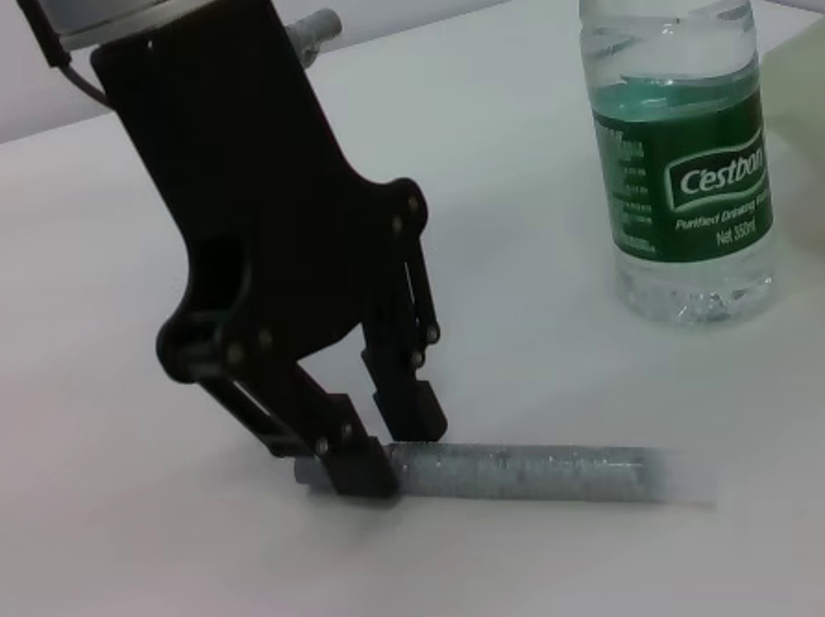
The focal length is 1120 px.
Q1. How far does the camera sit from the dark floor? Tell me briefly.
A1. I'd need a view that shows the dark floor, and this one doesn't.

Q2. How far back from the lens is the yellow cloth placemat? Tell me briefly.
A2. I can't tell, because I don't see any yellow cloth placemat.

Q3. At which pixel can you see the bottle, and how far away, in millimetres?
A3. [687, 100], 371 mm

